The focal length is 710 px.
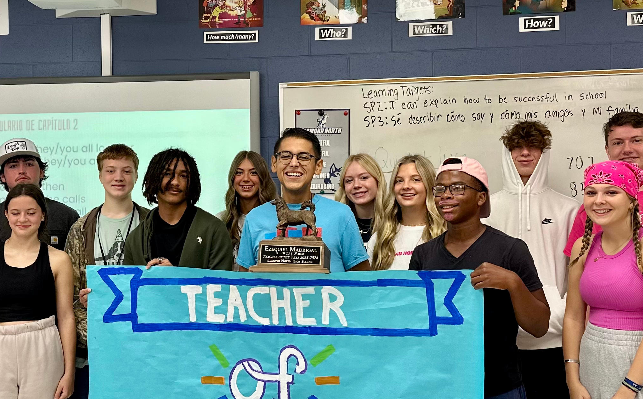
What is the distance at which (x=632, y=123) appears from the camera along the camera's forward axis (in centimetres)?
289

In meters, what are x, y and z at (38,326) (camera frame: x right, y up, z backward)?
(-1.10, -0.49, -2.66)

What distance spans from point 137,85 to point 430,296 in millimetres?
2175

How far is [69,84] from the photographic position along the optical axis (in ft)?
12.4

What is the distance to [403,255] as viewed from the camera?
2800 millimetres

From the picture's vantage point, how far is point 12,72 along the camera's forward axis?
12.6 ft

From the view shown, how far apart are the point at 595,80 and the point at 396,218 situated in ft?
4.64

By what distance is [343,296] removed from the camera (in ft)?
7.74

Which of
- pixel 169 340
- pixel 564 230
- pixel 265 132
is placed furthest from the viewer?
pixel 265 132

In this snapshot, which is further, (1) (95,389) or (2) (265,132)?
(2) (265,132)

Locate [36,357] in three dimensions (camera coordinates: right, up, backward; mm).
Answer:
(-1109, -613, -2639)

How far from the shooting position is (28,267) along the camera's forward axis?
8.74 ft

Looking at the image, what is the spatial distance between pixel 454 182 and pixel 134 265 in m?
1.19

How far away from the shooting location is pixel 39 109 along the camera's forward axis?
3.79 m

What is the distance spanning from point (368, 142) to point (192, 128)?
0.92 meters

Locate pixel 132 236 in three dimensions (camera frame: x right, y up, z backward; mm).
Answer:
(-743, -146, -2727)

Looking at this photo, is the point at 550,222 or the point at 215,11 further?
the point at 215,11

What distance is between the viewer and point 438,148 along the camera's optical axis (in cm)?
370

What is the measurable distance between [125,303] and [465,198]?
122 cm

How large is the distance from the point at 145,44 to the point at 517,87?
6.34 ft

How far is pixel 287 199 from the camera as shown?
2.55 meters

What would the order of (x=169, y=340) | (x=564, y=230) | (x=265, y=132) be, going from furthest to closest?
(x=265, y=132) > (x=564, y=230) > (x=169, y=340)

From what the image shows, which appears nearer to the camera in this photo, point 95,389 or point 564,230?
point 95,389
